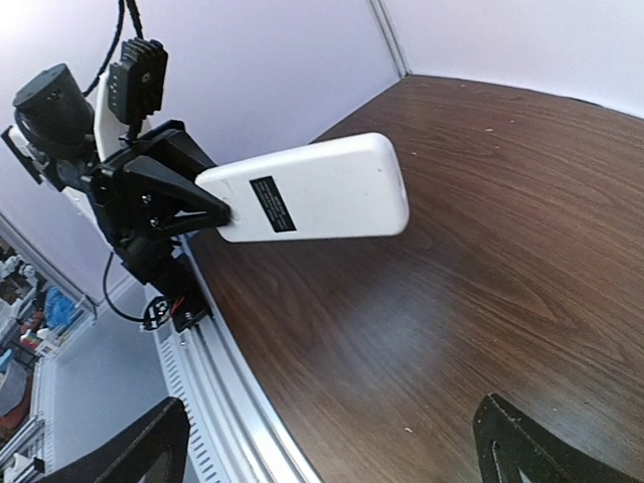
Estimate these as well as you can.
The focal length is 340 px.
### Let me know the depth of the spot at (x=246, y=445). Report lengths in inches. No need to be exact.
~13 in

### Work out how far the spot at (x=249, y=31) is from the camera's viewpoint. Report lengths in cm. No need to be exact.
~63 cm

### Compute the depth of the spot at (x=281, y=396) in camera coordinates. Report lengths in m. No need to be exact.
~0.35 m

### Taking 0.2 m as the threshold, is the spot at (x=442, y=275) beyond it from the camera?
yes

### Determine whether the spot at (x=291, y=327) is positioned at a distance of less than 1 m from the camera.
yes

